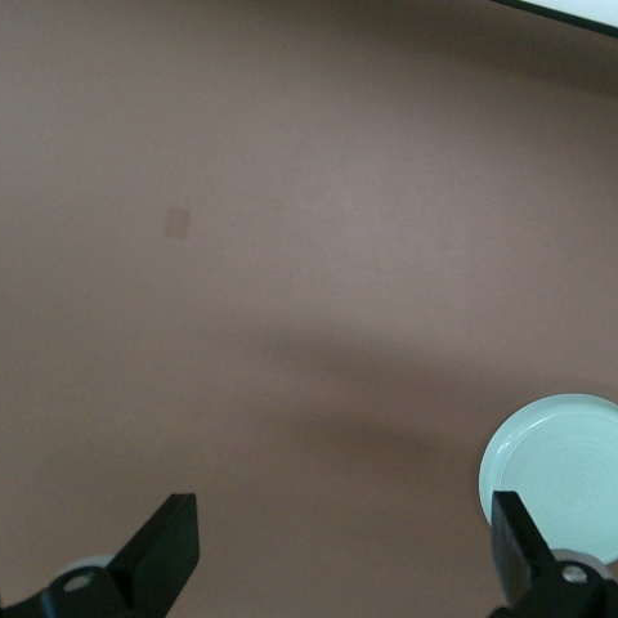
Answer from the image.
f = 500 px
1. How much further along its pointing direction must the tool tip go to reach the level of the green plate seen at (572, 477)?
0.298 meters
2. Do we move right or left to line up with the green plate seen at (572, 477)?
right
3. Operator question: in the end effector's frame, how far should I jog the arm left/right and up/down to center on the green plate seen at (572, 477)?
right 0.196 meters, down 0.119 meters
